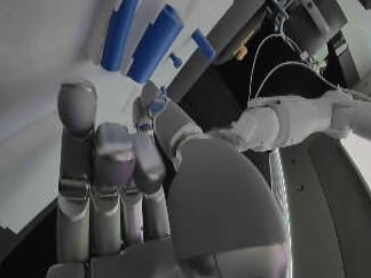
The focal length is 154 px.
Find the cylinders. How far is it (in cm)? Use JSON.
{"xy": [155, 42], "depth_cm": 12.0}
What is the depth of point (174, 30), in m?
0.116
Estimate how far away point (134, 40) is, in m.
0.124
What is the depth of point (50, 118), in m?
0.119
